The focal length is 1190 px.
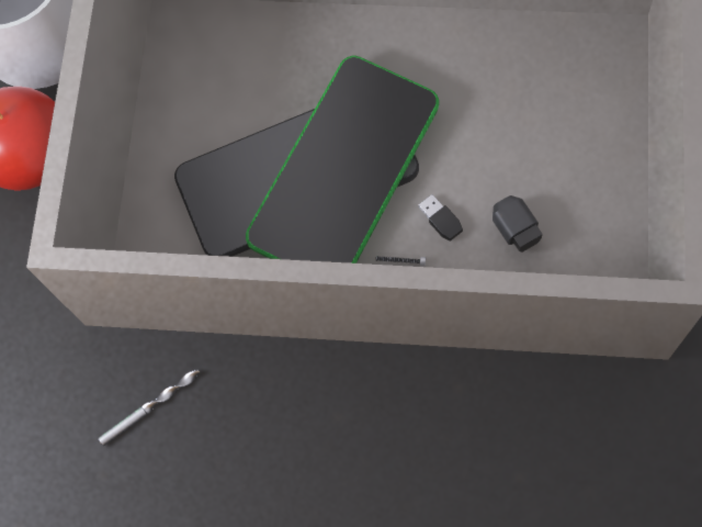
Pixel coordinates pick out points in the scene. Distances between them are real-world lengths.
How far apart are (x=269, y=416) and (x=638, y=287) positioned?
9.94 inches

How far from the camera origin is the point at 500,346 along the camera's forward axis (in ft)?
2.49

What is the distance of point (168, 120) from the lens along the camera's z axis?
2.729 feet

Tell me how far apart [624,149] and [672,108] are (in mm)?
89

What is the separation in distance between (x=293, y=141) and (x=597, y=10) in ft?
0.76

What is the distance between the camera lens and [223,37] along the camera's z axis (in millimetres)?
850

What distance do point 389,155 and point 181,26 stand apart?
18.7 centimetres

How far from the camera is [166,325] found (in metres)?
0.78

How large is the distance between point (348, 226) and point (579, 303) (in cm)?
18.3

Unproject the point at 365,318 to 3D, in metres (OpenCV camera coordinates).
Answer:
(0.009, 0.034, 0.723)

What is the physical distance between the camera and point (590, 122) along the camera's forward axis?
2.660 feet

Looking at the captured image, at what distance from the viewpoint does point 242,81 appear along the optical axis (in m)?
0.84

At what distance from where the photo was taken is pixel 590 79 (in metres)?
0.82

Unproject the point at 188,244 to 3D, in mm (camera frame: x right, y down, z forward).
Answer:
(-109, -13, 801)

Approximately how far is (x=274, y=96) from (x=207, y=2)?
0.09 metres

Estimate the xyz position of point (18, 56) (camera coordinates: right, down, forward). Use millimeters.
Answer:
(-225, -139, 806)

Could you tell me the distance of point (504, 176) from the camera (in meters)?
0.80

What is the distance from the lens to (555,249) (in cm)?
78.3
